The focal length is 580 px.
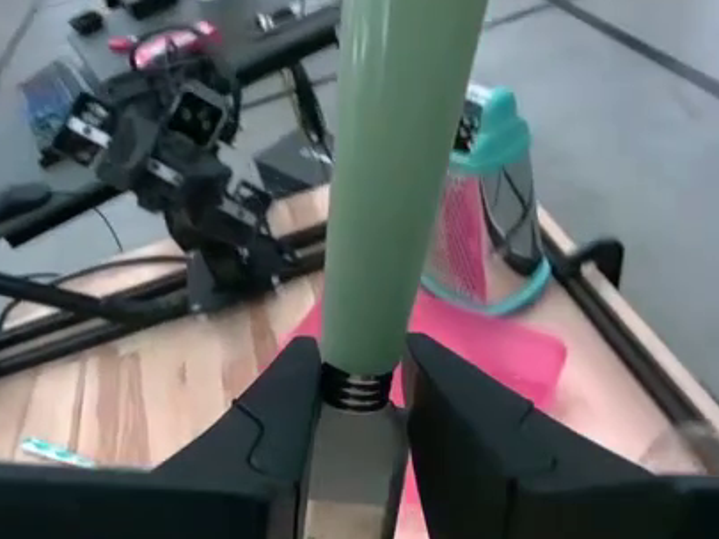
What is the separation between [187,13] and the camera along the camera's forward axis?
116.7cm

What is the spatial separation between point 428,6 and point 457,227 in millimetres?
542

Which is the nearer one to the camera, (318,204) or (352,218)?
(352,218)

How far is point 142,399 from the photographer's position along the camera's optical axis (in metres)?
0.662

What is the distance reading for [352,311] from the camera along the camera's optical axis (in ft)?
0.291

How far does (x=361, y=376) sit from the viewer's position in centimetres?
9.5

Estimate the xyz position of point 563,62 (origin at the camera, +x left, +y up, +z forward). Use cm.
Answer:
(-92.7, 94.7, 269.6)

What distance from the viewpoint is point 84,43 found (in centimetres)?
120.4

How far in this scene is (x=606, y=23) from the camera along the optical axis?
113.01 inches

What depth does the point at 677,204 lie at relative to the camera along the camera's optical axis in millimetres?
1928

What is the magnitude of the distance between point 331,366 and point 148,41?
118.1 cm

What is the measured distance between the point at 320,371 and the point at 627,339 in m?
0.575

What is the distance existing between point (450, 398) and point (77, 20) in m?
1.475

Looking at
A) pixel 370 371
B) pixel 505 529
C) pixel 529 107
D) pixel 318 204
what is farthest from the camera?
pixel 529 107

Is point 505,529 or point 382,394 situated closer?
point 505,529

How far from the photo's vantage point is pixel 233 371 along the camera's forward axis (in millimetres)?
667

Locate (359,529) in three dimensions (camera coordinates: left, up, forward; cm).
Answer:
(0.0, -4.5, 10.0)
